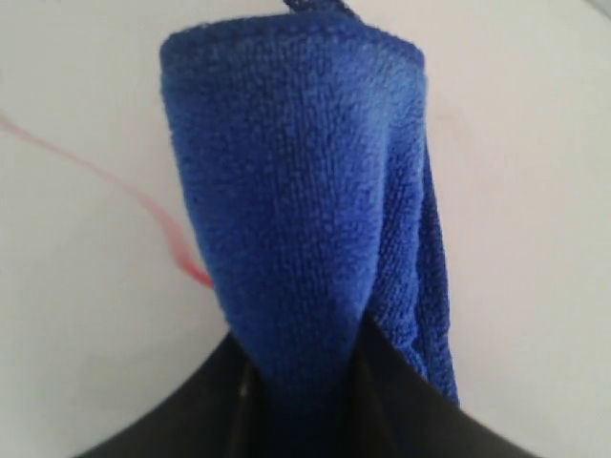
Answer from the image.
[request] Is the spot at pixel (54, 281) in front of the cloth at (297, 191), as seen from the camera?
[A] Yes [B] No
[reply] B
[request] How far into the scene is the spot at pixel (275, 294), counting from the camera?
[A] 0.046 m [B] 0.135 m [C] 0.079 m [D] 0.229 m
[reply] C
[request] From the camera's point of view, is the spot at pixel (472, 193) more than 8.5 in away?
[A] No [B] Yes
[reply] A
